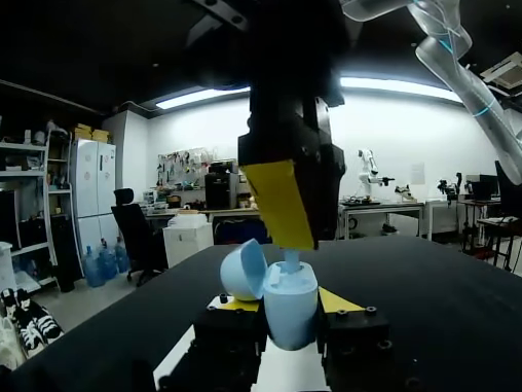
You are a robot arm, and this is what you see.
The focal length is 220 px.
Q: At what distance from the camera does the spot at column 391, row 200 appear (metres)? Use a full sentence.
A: The distance between the lens and the spot at column 391, row 200 is 2.31 meters.
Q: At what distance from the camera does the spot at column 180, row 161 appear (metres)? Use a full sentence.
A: The distance between the lens and the spot at column 180, row 161 is 3.47 meters.
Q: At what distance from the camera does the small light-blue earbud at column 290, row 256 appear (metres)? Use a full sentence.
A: The distance between the lens and the small light-blue earbud at column 290, row 256 is 0.10 meters.
